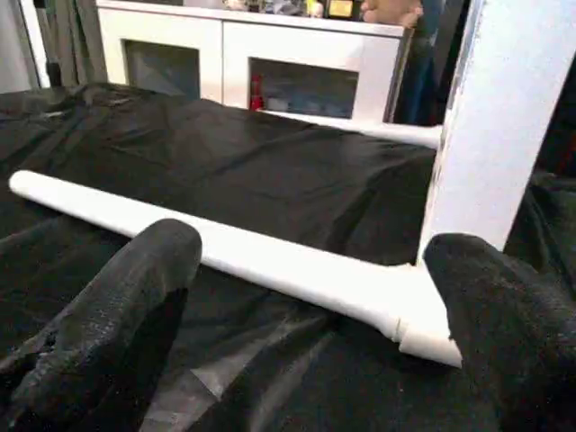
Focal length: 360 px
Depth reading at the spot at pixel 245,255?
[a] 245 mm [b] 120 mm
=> a
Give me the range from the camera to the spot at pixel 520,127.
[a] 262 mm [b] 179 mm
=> b
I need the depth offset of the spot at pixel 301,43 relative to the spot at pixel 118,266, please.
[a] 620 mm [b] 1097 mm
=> a
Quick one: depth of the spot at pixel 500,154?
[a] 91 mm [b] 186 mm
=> b
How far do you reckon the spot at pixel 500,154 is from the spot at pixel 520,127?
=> 16 mm
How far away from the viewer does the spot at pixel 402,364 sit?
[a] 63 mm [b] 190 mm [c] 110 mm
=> b
